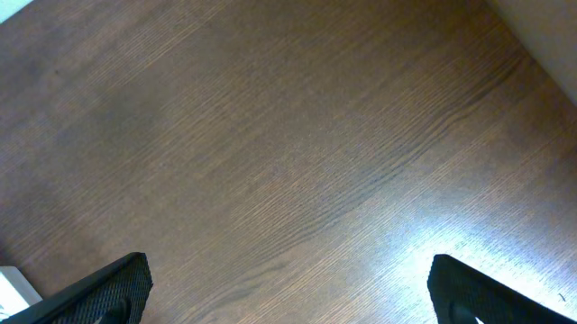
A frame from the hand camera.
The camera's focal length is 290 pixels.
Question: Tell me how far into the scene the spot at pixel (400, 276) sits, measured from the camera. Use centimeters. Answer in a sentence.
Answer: The estimated depth of the spot at pixel (400, 276) from the camera is 32.0 cm.

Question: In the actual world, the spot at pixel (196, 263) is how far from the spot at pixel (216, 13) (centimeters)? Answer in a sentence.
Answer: The Euclidean distance from the spot at pixel (196, 263) to the spot at pixel (216, 13) measures 28.5 cm.

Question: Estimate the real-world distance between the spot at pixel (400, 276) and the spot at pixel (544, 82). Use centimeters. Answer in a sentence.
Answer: Between the spot at pixel (400, 276) and the spot at pixel (544, 82), the distance is 27.9 cm.

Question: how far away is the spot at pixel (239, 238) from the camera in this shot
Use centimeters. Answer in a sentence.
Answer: The spot at pixel (239, 238) appears at a camera distance of 32.2 cm.

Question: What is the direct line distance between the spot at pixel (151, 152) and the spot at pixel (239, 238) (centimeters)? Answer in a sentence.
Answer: The straight-line distance between the spot at pixel (151, 152) and the spot at pixel (239, 238) is 13.7 cm.

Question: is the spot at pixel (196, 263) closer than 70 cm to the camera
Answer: Yes.

